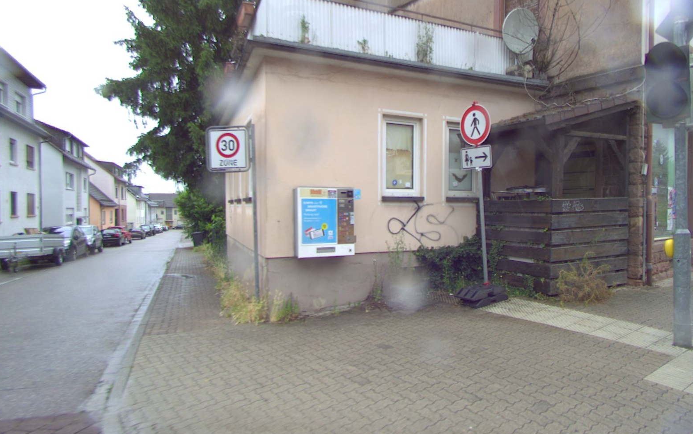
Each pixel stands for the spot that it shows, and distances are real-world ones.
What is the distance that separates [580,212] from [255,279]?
18.2 feet

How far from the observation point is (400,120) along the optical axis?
776 cm

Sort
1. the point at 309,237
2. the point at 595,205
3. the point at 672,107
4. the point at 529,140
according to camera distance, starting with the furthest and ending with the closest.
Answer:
the point at 529,140 → the point at 595,205 → the point at 309,237 → the point at 672,107

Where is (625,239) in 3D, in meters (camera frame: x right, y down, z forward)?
(4.80, 0.37, 7.50)

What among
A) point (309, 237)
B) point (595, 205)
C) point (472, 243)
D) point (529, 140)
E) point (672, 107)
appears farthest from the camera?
point (529, 140)

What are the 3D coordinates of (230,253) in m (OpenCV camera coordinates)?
(-3.17, 0.96, 12.06)

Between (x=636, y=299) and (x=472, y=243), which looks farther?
(x=472, y=243)

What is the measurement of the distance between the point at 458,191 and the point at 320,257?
9.82ft

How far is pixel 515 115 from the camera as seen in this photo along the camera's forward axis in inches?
267

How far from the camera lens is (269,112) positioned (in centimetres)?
663

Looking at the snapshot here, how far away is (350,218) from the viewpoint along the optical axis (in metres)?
6.83

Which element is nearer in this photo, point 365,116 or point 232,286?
point 365,116

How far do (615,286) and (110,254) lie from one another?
75.6 ft

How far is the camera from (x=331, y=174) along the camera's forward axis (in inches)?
279

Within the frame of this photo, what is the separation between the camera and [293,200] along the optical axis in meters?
6.78

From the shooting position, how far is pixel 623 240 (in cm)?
752

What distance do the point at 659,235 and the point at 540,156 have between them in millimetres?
2671

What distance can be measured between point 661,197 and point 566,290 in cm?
370

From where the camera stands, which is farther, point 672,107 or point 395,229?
point 395,229

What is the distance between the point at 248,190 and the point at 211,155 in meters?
1.66

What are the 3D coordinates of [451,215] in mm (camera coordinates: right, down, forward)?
(1938, -38, 8107)

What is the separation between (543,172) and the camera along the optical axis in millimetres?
8866

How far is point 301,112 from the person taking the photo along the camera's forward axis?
6854 mm
